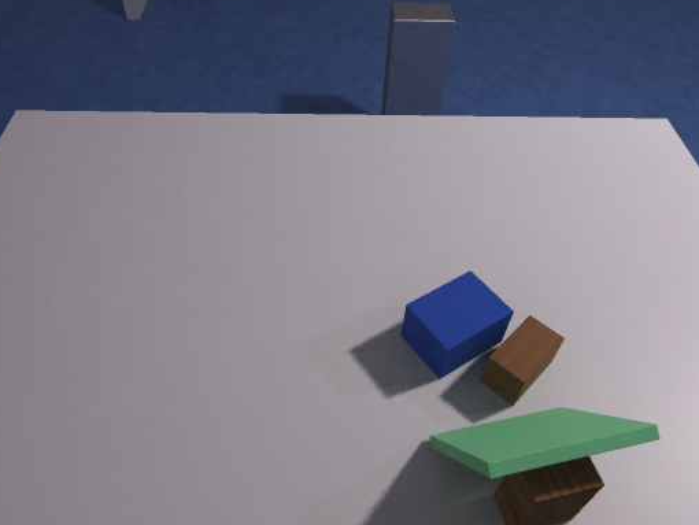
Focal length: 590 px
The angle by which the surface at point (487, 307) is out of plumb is 90°.
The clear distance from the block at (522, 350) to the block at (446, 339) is 0.011 meters.
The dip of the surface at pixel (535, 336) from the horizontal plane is 0°.
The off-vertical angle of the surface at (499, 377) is 0°.
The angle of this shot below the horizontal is 47°.
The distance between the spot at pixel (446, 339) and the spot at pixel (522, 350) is 0.069 meters.
